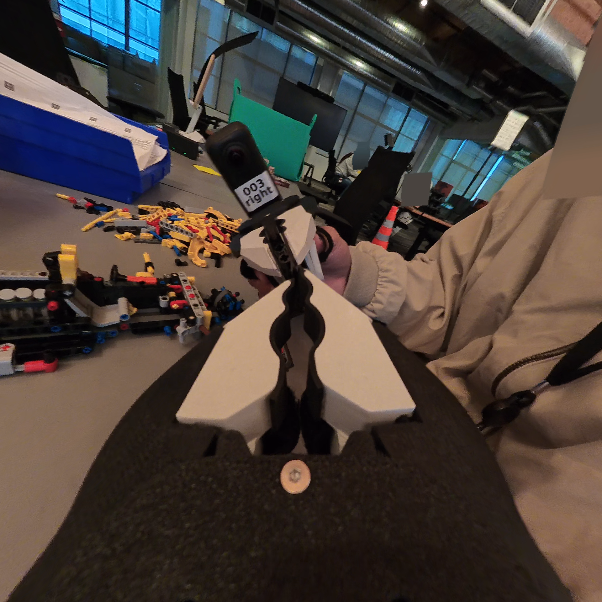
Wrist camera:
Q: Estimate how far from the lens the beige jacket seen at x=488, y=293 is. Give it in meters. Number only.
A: 0.322
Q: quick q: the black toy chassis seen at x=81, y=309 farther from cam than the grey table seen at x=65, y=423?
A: yes
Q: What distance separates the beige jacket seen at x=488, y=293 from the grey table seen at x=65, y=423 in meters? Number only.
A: 0.427
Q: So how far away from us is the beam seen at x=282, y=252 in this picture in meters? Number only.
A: 0.152
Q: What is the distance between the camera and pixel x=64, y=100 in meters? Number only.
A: 0.462
